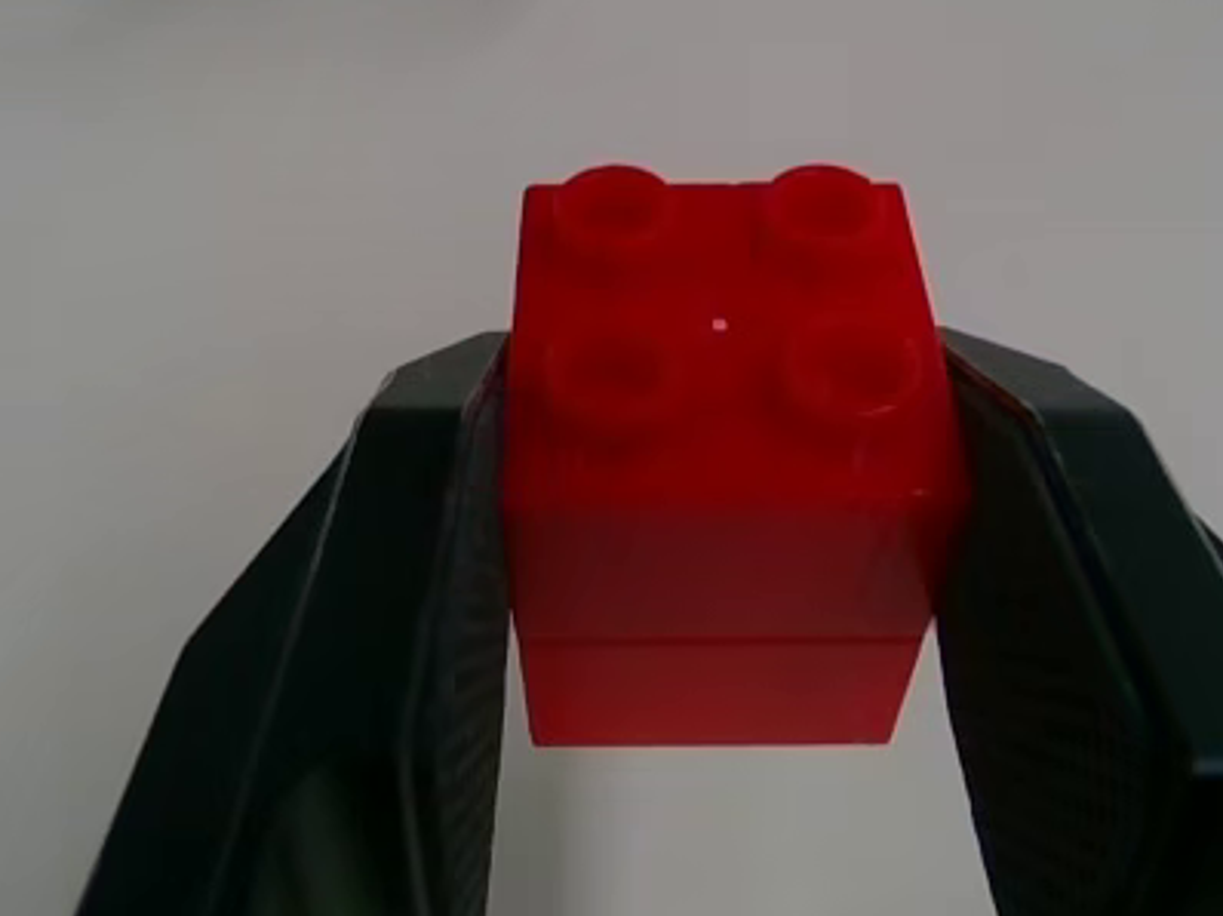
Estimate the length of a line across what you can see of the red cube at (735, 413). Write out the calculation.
True size ≈ 4.7 cm
Edges: (735, 182), (735, 745)
Apparent size = 745 − 182 = 563 px
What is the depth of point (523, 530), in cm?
8.1
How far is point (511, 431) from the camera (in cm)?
8.3
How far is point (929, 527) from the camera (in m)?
0.08
